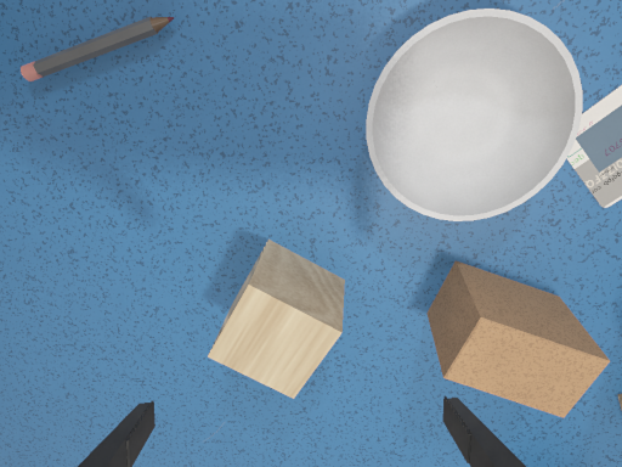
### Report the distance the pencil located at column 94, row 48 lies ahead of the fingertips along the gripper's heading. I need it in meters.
0.096 meters.

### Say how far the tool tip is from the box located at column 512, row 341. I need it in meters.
0.118 meters.

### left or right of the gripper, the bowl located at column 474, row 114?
Right.

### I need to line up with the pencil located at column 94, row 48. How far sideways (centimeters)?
Left 10.6 centimeters.

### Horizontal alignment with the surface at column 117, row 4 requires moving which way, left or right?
Left.

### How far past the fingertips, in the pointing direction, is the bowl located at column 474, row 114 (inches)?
3.3 inches.

